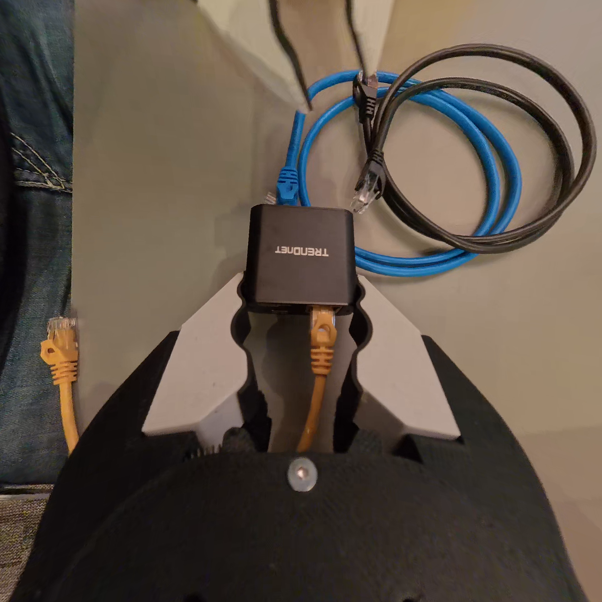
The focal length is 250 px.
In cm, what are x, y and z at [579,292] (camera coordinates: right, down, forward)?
(17.8, -0.5, 16.2)

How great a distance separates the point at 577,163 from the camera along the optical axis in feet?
0.586

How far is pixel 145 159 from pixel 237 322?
6.69 inches

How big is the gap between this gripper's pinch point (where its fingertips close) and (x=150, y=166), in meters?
0.143

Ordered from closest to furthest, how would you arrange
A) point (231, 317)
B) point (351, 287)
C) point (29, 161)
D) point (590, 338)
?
1. point (231, 317)
2. point (351, 287)
3. point (590, 338)
4. point (29, 161)

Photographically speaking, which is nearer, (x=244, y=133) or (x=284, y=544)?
(x=284, y=544)

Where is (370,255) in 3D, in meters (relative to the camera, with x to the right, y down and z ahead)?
(0.045, -0.030, 0.163)

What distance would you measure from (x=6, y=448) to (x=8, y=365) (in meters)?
0.058

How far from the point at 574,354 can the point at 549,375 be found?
2.1 centimetres

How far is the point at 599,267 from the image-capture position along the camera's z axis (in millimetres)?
164

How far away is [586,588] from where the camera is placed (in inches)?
5.19

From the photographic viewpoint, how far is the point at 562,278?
6.44 inches

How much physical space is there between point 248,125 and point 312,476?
0.728 feet

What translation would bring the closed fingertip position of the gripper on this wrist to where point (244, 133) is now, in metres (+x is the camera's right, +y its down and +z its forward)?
(-0.043, -0.111, 0.037)

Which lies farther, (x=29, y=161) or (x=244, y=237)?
(x=29, y=161)

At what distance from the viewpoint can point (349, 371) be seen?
7.8 cm

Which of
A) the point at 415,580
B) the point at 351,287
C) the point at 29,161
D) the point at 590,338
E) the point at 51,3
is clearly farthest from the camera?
the point at 51,3

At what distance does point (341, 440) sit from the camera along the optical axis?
5.85 inches

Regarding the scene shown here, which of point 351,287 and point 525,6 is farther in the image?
point 525,6

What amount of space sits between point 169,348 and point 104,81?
24.9 centimetres

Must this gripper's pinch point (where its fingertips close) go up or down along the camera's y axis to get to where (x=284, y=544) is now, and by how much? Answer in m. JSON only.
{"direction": "down", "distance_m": 0.055}

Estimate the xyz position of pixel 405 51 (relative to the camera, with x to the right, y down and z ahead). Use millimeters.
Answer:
(83, -197, 200)

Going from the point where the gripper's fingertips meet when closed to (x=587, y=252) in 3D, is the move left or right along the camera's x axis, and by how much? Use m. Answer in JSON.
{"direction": "right", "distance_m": 0.188}

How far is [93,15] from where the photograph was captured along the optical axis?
0.212 metres

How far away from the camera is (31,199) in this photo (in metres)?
0.193

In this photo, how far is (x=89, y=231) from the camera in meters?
0.176

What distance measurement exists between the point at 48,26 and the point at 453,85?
0.340m
